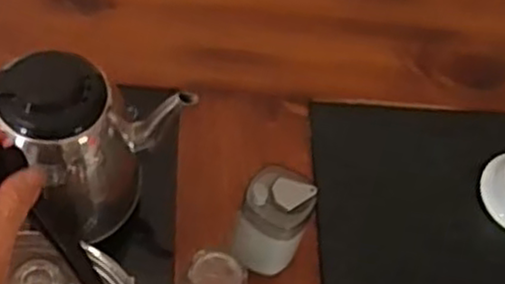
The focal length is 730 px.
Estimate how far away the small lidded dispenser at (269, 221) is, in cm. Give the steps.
Edge pixels: (292, 171), (248, 269)
Actual size ≈ 8.7 cm
Apparent size = √((292 - 248)² + (269 - 171)²) = 107 px
Depth = focal length × actual size / apparent size = 730 × 8.7 / 107 = 59.4 cm
